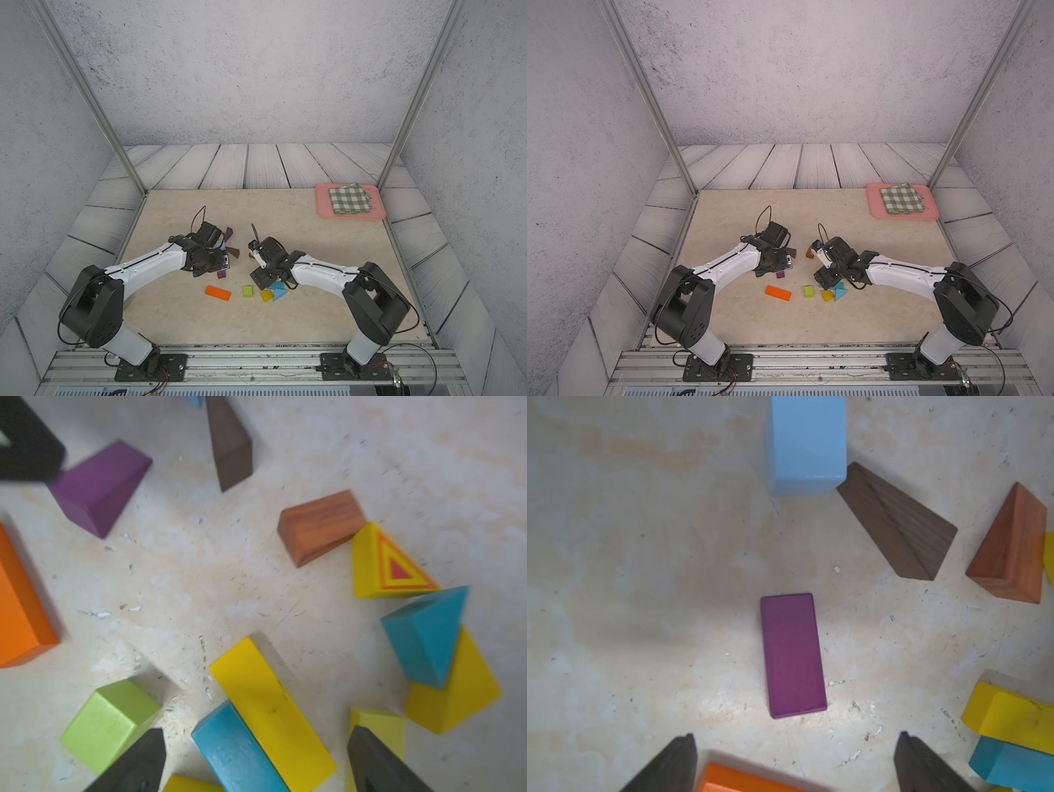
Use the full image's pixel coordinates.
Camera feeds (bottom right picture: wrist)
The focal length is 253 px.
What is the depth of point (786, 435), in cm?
9.9
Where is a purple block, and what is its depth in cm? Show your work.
Location: (793, 654)
Edge pixels: (764, 657), (819, 652)
Size in the image = sqrt((819 - 764)^2 + (657 - 652)^2) = 55 px
Actual size: about 3.0 cm
Depth = focal length * actual size / size in the image = 253 * 3.0 / 55 = 13.8 cm
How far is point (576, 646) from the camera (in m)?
0.12
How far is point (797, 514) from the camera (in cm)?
13.2
